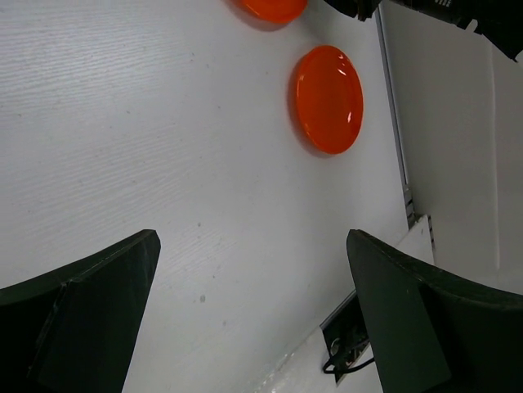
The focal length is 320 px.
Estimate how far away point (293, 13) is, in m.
0.397
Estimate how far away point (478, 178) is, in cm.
60.4
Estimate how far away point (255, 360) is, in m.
0.409
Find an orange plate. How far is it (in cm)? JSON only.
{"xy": [329, 94], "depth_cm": 46.2}
